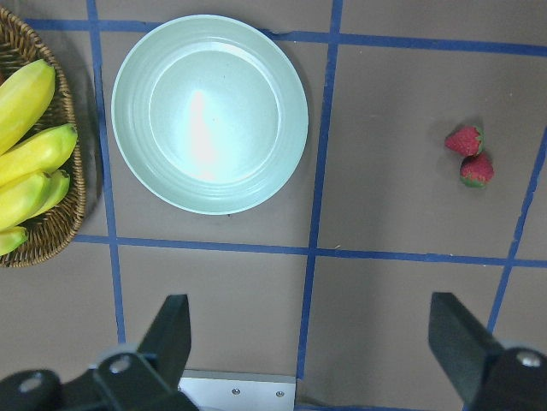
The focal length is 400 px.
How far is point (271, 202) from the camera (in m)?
0.455
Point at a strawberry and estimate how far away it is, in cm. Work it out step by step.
Position in the image: (466, 141)
Edge pixels: (463, 127), (463, 155)
Apparent size = 155 - 127 = 28 px
True size ≈ 2.9 cm
Depth = focal length · true size / apparent size = 400 · 2.9 / 28 = 41.4 cm
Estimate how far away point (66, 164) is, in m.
0.406
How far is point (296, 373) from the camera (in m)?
0.542
